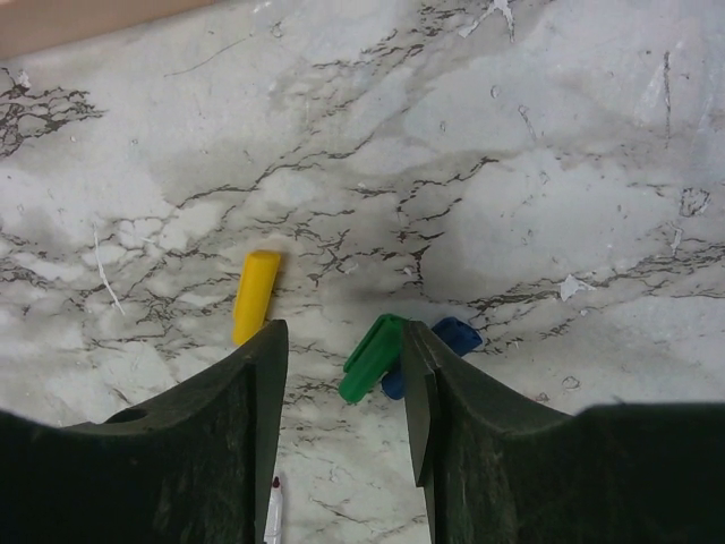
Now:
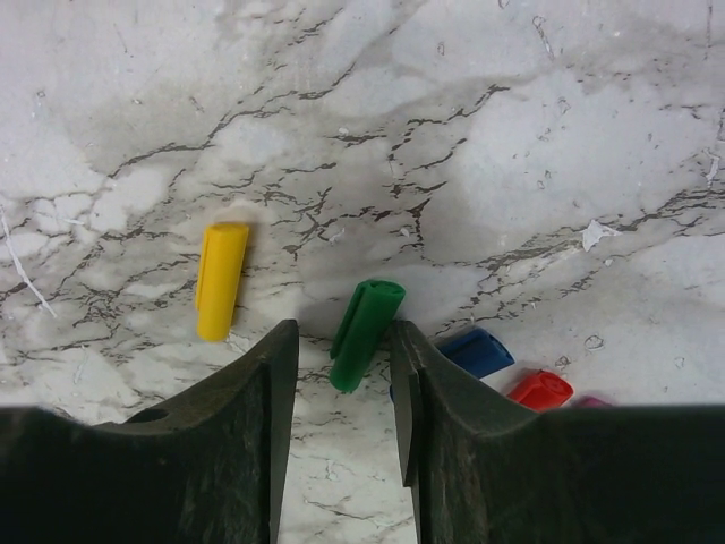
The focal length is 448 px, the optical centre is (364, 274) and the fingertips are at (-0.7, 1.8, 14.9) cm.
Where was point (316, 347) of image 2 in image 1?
[328, 361]
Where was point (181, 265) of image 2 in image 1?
[225, 282]
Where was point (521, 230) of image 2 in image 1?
[507, 278]
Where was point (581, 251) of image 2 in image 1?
[559, 300]
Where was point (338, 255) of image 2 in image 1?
[351, 285]
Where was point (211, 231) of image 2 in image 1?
[250, 257]
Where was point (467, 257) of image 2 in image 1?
[459, 297]
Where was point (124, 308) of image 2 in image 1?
[177, 313]
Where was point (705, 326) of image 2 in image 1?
[673, 379]
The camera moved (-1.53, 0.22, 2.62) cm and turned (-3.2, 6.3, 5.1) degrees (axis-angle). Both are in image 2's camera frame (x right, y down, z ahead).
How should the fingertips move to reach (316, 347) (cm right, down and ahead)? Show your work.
Match in image 1: (328, 361)
Lens distortion: small
Without the rotation = (328, 361) rotated by (3.2, -6.3, -5.1) degrees = (285, 341)
Shift in x = 285 − 316 = -31 px
Pixels from centre = 285 − 364 = -79 px
Depth = (focal length × move right − pixels from centre × move ahead) ÷ shift = (448 × (-1.53) − (-79) × 2.62) ÷ (-31) = (-685.44 − (-206.98)) ÷ (-31) = -478.46 ÷ (-31) = 15.4 cm
Right of the camera = (x − centre x) × depth ÷ focal length = (316 − 364) × 15.4 ÷ 448 = -1.7 cm
Down from the camera = (y − centre y) × depth ÷ focal length = (347 − 274) × 15.4 ÷ 448 = 2.5 cm
Offset = (right, down, depth) − fingertips = (-1.7, 2.5, 15.4) − (-0.7, 1.8, 14.9) = (-1.0, 0.7, 0.5) cm
Between the fingers? yes
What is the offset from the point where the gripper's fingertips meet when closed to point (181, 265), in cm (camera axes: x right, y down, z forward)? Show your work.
Match in image 1: (225, 282)
Lens distortion: small
Without the rotation = (225, 282) rotated by (3.2, -6.3, -5.1) degrees = (169, 272)
Shift in x = 169 − 181 = -12 px
Pixels from centre = 169 − 364 = -195 px
Depth = (focal length × move right − pixels from centre × move ahead) ÷ shift = (448 × (-1.53) − (-195) × 2.62) ÷ (-12) = (-685.44 − (-510.9)) ÷ (-12) = -174.54 ÷ (-12) = 14.5 cm
Right of the camera = (x − centre x) × depth ÷ focal length = (181 − 364) × 14.5 ÷ 448 = -5.9 cm
Down from the camera = (y − centre y) × depth ÷ focal length = (265 − 274) × 14.5 ÷ 448 = -0.3 cm
Offset = (right, down, depth) − fingertips = (-5.9, -0.3, 14.5) − (-0.7, 1.8, 14.9) = (-5.2, -2.1, -0.4) cm
Between the fingers? no
